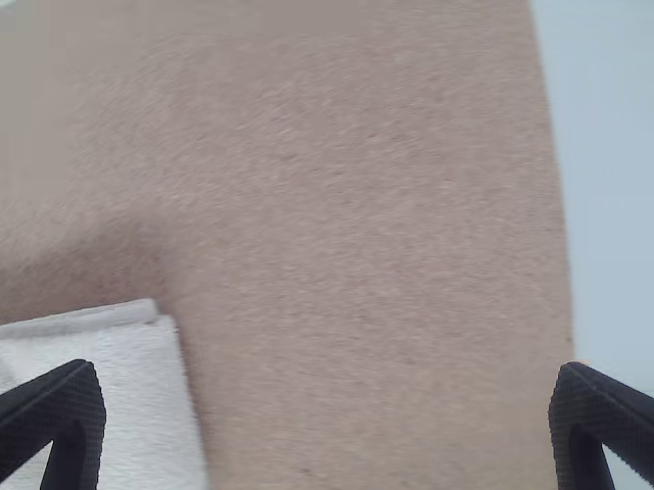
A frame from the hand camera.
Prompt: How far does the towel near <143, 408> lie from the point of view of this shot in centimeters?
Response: Roughly 24.4 cm.

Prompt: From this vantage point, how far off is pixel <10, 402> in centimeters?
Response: 6.9 cm or so.

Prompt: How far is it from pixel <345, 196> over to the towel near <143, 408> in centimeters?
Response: Roughly 13.8 cm in a straight line.

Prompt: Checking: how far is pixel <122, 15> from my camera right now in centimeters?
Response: Its depth is about 26.2 cm.

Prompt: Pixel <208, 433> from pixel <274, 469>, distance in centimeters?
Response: My estimate is 3.4 cm.

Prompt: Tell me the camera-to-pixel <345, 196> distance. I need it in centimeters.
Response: Approximately 25.2 cm.

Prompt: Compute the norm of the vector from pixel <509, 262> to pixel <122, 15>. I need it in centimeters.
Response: approx 24.0 cm

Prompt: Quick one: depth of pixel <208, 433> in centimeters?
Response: 24.4 cm from the camera.

